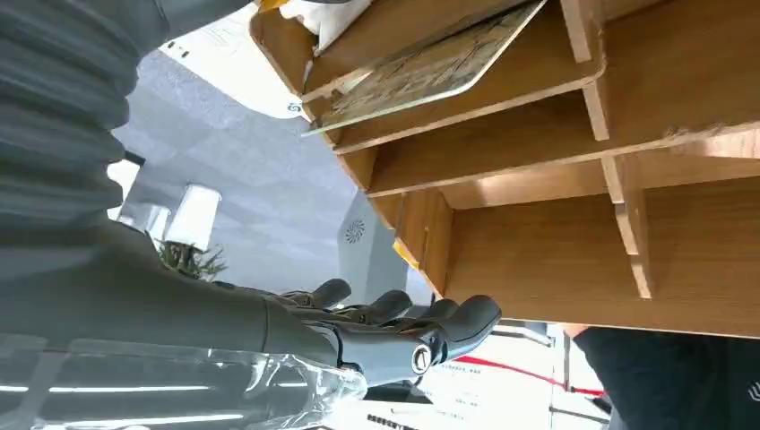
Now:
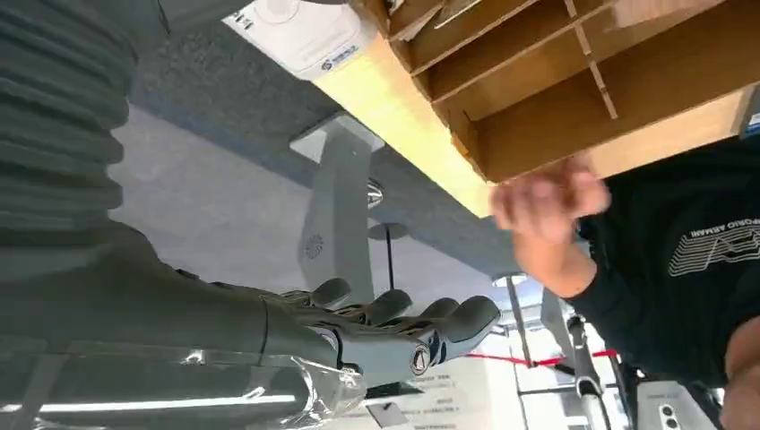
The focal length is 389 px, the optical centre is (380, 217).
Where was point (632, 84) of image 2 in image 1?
[702, 254]
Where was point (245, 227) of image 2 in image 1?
[304, 188]
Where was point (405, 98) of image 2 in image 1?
hidden
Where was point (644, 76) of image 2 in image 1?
[729, 248]
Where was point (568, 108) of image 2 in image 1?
[590, 252]
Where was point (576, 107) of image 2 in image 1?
[602, 256]
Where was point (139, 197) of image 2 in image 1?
[211, 142]
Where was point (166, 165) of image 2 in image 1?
[237, 117]
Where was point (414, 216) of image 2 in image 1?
hidden
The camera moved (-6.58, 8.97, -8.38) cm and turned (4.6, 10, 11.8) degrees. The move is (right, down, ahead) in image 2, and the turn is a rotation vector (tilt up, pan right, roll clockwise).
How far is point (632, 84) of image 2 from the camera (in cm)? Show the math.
Same point in image 1: (702, 254)
Lens distortion: small
Corrected for the turn = (702, 254) rotated by (-4.6, -10, -11.8) degrees = (606, 226)
Parallax in y = 226 - 84 = 142 px
Pixels from centre = 226 - 217 = 9 px
Depth = (focal length * move down - pixels from centre * move ahead) / parallax = (389 * 8.97 - 9 * (-8.38)) / 142 = (3489.33 - (-75.42)) / 142 = 3564.75 / 142 = 25.1 cm
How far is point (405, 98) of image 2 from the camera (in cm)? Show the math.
Same point in image 1: hidden, so can't triangulate
Estimated depth: about 40.9 cm
